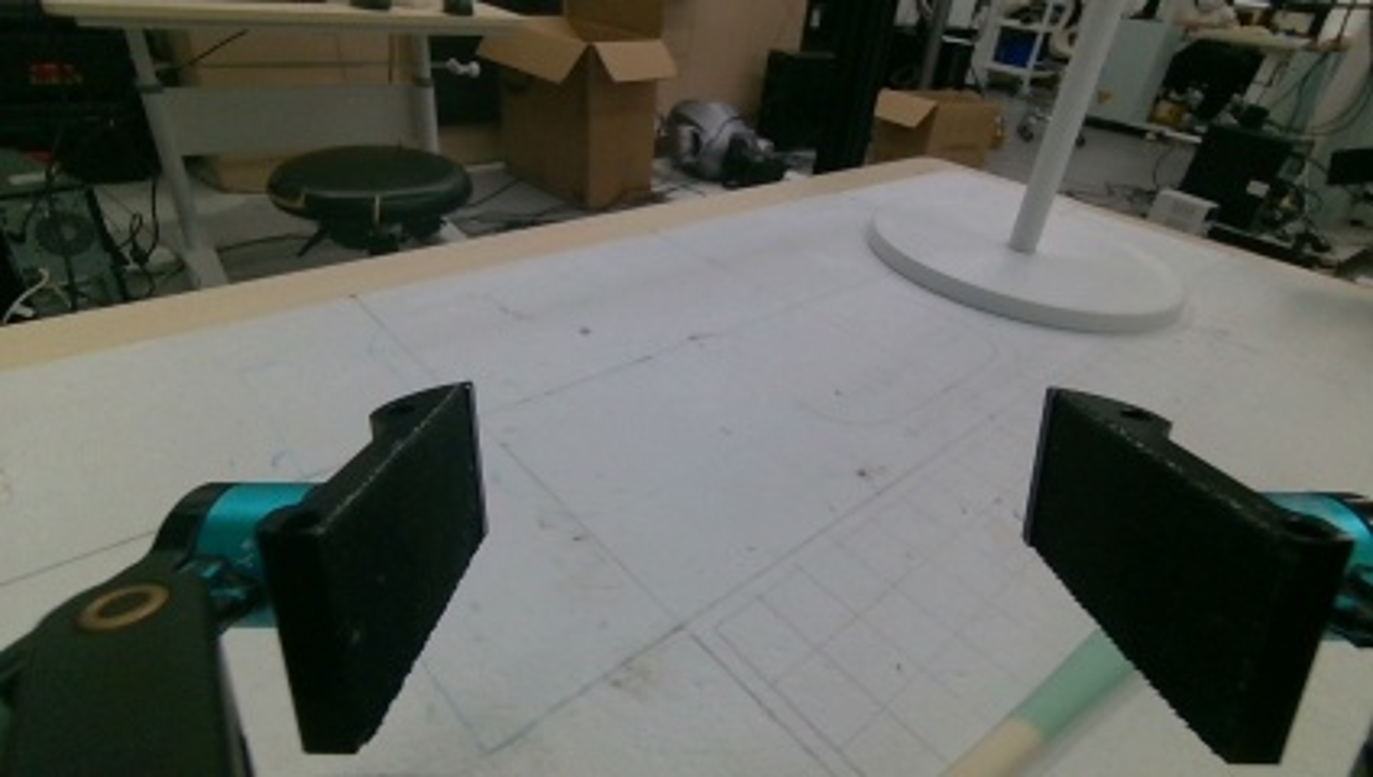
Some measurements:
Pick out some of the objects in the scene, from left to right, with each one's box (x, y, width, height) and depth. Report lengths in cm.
- white desk: [0, 162, 1373, 615], 26.3 cm
- black computer tower: [0, 149, 126, 168], 126.3 cm
- white desk: [42, 0, 476, 288], 152.7 cm
- black round stool: [266, 146, 207, 110], 106.1 cm
- cardboard box: [476, 0, 201, 207], 214.4 cm
- black computer tower: [758, 52, 77, 97], 309.4 cm
- white round base stand: [868, 204, 317, 129], 46.6 cm
- cardboard box: [871, 91, 133, 77], 281.4 cm
- black computer tower: [1179, 126, 123, 104], 265.4 cm

